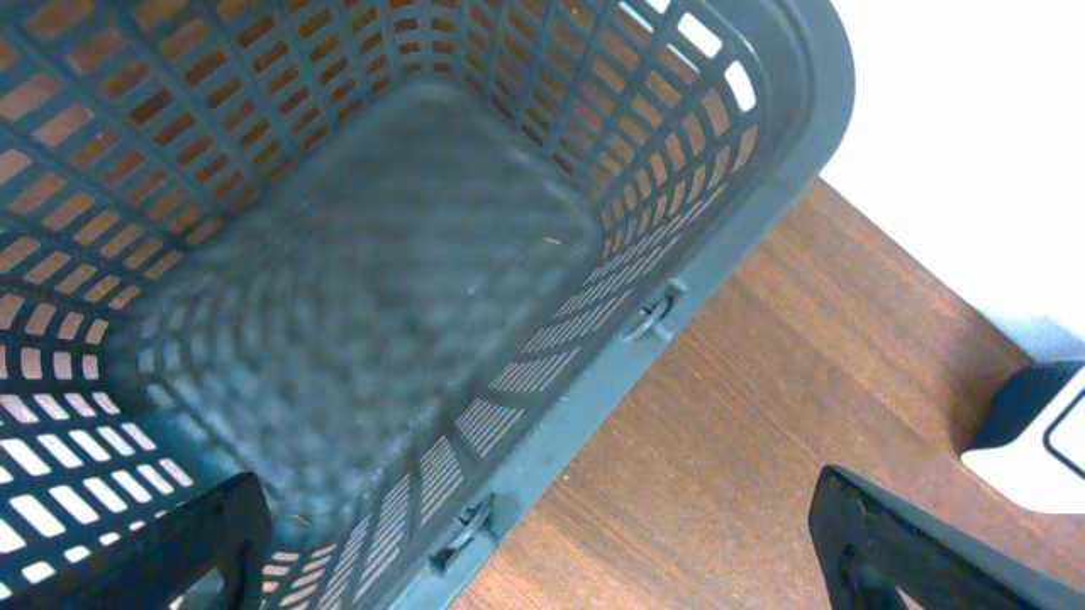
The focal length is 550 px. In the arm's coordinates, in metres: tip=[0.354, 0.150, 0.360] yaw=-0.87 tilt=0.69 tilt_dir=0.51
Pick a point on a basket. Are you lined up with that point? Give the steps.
Basket: at (746, 221)
Going straight down, the gripper lands at: (497, 466)
Error right in the picture ≈ 0.089 m
Error up in the picture ≈ 0.090 m
Picture right, in the arm's axes = (cos(yaw), sin(yaw)) = (cos(-0.87), sin(-0.87)) = (0.645, -0.764)
Picture up, in the arm's axes = (-sin(yaw), cos(yaw)) = (0.764, 0.645)
Move = error right · picture right + error up · picture up = 0.089 · (0.645, -0.764) + 0.090 · (0.764, 0.645) = (0.126, -0.010) m
Goal = tip + move = (0.354, 0.150) + (0.126, -0.010) = (0.480, 0.140) m
Length of the move = √(0.126² + (-0.010)²) = 0.126 m
Lined up (within 0.02 m)? 0.126 ≥ 0.02, so no
